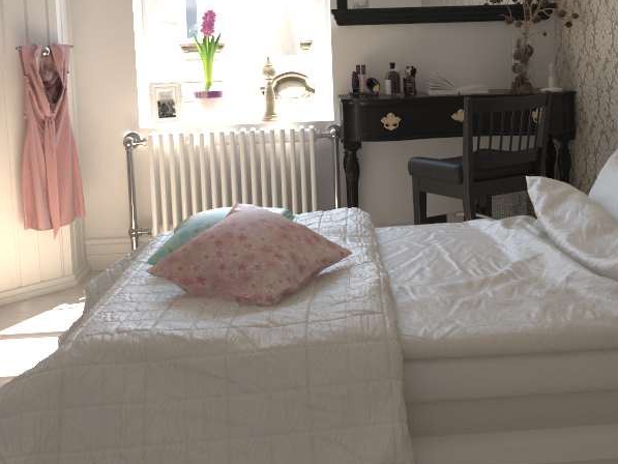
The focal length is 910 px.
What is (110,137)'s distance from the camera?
14.8 feet

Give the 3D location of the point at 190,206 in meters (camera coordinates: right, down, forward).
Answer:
(-0.58, -0.13, 4.60)

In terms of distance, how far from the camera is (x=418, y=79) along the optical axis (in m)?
4.48

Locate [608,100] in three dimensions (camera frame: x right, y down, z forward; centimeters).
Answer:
(125, -54, 372)

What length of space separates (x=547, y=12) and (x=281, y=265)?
2793 millimetres

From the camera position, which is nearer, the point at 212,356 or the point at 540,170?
the point at 212,356

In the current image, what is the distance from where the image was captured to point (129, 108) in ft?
14.7

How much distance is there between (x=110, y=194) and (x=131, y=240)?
0.26 m

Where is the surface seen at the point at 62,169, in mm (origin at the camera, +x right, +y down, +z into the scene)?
(-1111, -289, 4226)

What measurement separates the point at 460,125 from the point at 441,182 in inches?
21.8

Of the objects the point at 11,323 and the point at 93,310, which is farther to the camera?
the point at 11,323

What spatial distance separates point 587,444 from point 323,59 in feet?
10.3

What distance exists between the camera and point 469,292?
2204mm

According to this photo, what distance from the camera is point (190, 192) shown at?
4580 millimetres

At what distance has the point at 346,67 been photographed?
4.46m

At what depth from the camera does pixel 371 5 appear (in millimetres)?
4391

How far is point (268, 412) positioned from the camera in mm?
1857

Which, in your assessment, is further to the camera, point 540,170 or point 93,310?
point 540,170

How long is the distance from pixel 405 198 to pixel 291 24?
3.41 ft

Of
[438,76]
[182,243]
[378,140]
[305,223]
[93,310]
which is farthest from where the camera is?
[438,76]

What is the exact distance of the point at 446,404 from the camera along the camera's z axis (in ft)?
6.38

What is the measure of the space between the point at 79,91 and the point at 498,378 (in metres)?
3.11

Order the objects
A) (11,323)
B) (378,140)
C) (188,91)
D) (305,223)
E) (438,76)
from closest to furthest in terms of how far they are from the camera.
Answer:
(305,223) < (11,323) < (378,140) < (438,76) < (188,91)
